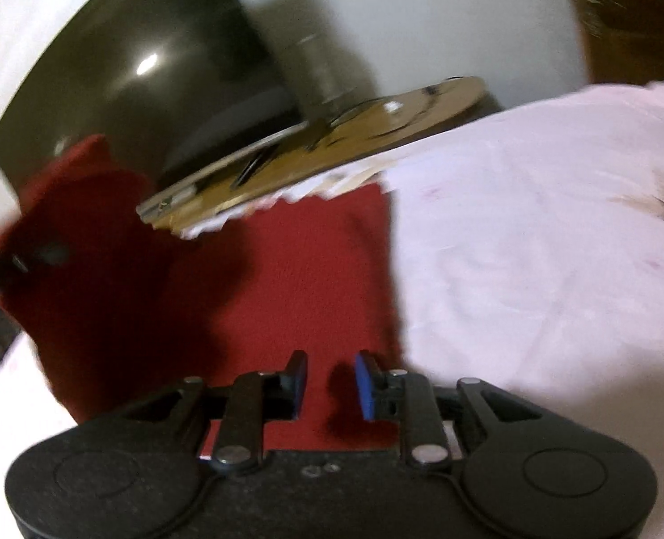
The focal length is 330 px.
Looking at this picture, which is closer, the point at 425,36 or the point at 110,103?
the point at 110,103

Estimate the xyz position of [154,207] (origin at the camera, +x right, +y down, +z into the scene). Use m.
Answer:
(-0.568, -0.204, 0.942)

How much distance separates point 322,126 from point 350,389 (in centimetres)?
86.6

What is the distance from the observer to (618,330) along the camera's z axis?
0.124 meters

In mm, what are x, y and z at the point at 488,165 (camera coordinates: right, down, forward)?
(147, -100, 280)

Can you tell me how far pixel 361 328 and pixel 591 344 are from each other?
132mm

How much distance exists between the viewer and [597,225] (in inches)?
6.92

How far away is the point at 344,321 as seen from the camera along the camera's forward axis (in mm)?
202

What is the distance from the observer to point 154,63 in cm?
65.0

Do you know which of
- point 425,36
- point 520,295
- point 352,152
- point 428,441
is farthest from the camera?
point 425,36

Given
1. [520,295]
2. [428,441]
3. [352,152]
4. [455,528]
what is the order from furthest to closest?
[352,152] → [520,295] → [428,441] → [455,528]

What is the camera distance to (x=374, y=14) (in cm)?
77.2

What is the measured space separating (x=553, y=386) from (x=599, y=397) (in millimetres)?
26

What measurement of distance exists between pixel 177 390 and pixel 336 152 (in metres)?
0.706

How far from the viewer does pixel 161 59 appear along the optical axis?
2.124 feet

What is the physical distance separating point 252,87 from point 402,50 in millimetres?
482

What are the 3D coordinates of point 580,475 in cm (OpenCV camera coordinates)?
(4.6, 3.8, 3.9)

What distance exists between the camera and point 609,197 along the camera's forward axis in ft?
0.608

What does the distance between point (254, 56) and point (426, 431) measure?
83.9 cm

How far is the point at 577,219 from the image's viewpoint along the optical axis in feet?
0.617

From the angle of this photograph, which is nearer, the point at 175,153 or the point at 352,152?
the point at 352,152

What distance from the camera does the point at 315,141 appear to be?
2.699ft

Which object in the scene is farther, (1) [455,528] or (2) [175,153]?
(2) [175,153]
